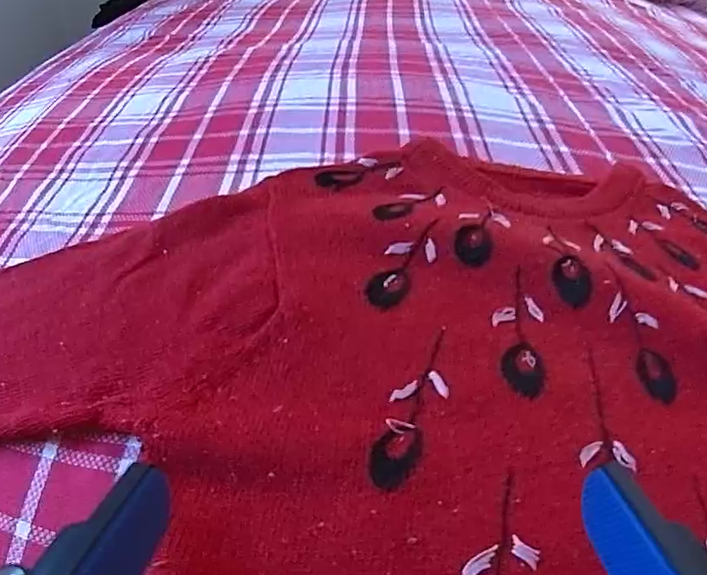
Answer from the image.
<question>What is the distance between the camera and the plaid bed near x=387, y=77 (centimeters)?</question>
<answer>The plaid bed near x=387, y=77 sits about 48.0 cm away.</answer>
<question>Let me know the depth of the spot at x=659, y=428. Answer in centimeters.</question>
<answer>The spot at x=659, y=428 sits about 19.0 cm away.</answer>
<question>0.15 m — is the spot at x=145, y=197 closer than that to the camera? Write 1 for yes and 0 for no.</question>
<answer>0</answer>
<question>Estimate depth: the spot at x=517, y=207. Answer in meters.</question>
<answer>It's roughly 0.308 m from the lens.</answer>
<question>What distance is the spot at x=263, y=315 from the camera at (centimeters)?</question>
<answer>Around 24.8 cm.</answer>
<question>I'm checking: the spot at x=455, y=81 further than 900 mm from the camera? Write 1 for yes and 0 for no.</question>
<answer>0</answer>
